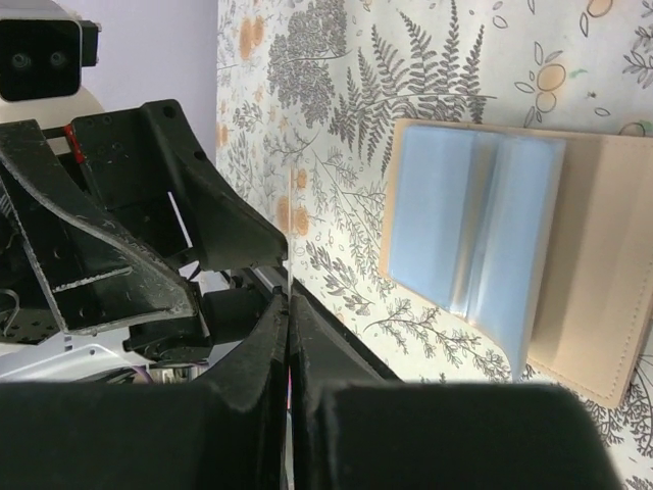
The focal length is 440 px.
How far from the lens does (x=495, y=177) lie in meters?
0.21

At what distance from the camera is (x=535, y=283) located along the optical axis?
7.99 inches

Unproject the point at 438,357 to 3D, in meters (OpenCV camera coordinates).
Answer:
(0.068, 0.069, 0.274)

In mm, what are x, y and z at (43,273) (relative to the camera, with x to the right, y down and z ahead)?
(-128, 13, 189)

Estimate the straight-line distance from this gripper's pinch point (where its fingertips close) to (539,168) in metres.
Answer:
0.12

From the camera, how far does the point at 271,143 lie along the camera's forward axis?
46.8cm

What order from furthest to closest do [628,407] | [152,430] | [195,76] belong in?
[195,76], [628,407], [152,430]

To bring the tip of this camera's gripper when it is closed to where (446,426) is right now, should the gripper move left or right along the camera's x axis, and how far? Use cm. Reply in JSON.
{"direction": "right", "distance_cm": 2.1}

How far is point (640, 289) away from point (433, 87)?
0.15 meters

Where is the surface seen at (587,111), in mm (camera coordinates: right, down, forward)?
(105, -54, 186)

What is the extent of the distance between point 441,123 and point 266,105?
26.5 cm

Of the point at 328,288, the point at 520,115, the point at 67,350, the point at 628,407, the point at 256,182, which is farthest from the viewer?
the point at 256,182

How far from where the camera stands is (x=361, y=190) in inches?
12.98

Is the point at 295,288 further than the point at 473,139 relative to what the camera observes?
Yes

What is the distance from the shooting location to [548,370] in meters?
0.21

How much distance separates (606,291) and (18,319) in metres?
0.35

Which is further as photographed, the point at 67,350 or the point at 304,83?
the point at 67,350

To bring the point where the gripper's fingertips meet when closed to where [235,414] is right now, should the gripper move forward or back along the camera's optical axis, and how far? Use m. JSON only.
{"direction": "back", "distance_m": 0.108}

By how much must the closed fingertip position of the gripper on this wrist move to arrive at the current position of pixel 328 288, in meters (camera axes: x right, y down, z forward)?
(0.013, 0.018, 0.239)

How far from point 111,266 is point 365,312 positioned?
20.2 cm

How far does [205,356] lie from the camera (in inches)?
18.61

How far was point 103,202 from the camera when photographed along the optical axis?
21.7 cm

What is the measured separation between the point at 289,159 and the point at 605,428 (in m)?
0.33

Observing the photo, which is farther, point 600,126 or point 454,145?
point 454,145

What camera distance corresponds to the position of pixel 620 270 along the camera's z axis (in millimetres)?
176

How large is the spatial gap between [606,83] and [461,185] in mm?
72

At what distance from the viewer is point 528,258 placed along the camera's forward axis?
0.671ft
